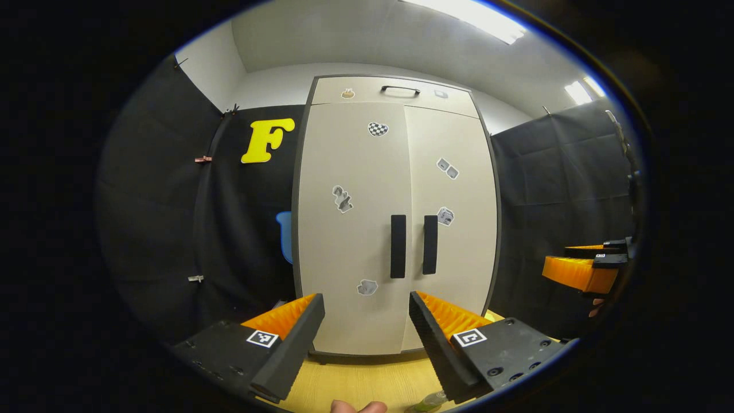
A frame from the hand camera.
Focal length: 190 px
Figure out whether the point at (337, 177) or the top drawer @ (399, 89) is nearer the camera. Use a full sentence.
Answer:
Looking at the top drawer @ (399, 89) and the point at (337, 177), the camera sits closer to the point at (337, 177).
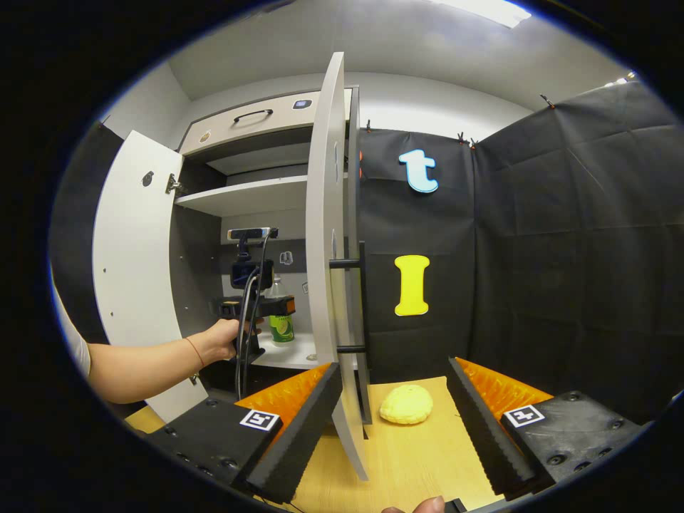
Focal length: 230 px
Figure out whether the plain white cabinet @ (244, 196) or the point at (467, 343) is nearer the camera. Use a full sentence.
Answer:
Looking at the point at (467, 343) and the plain white cabinet @ (244, 196), the camera sits closer to the plain white cabinet @ (244, 196).
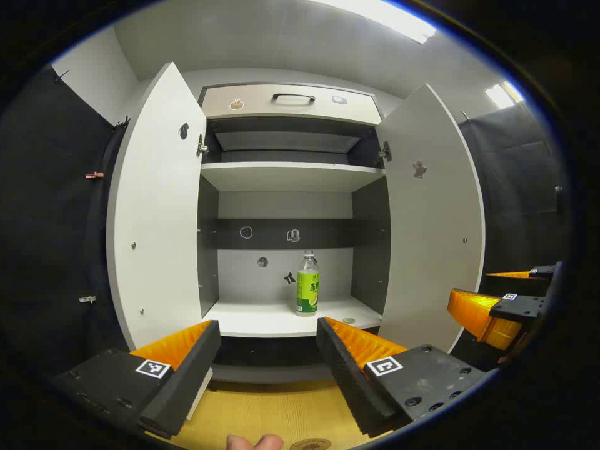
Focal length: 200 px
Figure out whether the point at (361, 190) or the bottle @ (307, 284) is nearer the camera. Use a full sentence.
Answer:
Looking at the bottle @ (307, 284) and the point at (361, 190), the camera sits closer to the bottle @ (307, 284).
